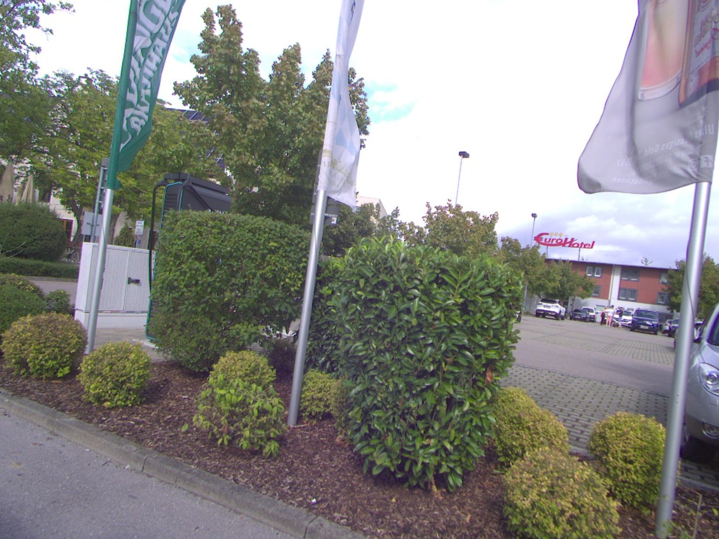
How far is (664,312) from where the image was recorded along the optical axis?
60.5 metres

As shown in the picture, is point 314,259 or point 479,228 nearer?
point 314,259

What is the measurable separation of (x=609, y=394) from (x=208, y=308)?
262 inches

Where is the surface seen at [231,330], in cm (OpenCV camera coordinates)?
(-139, 64, 488)

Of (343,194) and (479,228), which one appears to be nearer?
(343,194)

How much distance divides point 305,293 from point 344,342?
25.7 inches

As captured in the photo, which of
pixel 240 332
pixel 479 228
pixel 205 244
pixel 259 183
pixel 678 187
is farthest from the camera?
pixel 479 228

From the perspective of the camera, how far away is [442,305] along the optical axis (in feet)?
8.31

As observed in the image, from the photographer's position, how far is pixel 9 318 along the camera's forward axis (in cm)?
484

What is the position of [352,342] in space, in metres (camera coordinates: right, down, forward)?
(-0.07, 0.78, 4.88)

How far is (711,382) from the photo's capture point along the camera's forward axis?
405 cm

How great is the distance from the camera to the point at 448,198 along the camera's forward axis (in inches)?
823

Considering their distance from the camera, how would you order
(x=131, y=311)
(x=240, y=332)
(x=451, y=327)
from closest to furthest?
(x=451, y=327), (x=240, y=332), (x=131, y=311)

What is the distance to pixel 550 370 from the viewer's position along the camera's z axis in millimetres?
9019

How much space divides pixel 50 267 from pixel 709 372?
1691cm

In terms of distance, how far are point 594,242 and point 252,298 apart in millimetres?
72784

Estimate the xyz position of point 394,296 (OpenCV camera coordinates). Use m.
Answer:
(0.21, 0.15, 2.61)

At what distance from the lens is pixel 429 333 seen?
250 centimetres

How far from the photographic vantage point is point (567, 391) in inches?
283

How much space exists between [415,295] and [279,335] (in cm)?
265

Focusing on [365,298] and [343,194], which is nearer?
[365,298]

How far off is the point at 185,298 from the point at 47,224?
511 inches

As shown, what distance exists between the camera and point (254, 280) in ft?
14.4
